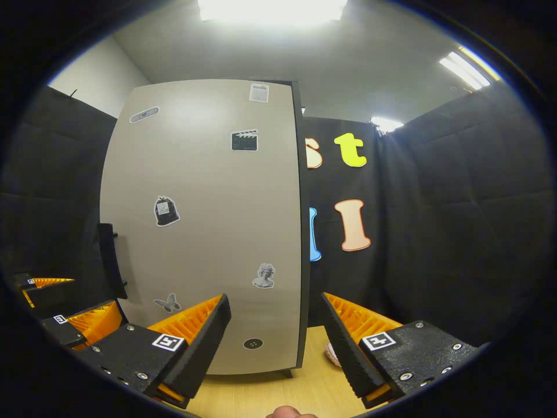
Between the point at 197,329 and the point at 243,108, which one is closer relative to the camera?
the point at 197,329

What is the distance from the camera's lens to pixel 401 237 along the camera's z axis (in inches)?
33.92

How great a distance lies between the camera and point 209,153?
24.4cm

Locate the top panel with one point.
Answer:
(272,8)

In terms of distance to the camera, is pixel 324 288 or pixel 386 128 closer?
pixel 324 288

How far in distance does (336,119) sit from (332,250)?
1035 millimetres

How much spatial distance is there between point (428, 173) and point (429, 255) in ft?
1.62

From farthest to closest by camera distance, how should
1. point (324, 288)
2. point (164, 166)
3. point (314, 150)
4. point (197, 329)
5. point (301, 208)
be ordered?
point (314, 150)
point (324, 288)
point (301, 208)
point (164, 166)
point (197, 329)

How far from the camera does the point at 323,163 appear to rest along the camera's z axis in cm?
103.4

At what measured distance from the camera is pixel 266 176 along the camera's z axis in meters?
0.27

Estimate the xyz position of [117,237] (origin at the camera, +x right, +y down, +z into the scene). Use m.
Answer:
(-0.215, 0.042, 0.175)

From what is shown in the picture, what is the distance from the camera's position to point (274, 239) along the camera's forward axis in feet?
0.87

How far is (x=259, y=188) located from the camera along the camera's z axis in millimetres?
265

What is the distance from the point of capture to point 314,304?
31.31 inches

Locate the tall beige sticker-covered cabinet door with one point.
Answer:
[203,232]

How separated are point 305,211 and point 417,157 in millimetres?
999

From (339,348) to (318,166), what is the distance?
1032 mm

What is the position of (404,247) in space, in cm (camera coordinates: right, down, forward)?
(69.2, 23.1, 82.9)

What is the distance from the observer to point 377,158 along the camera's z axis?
1.09 metres
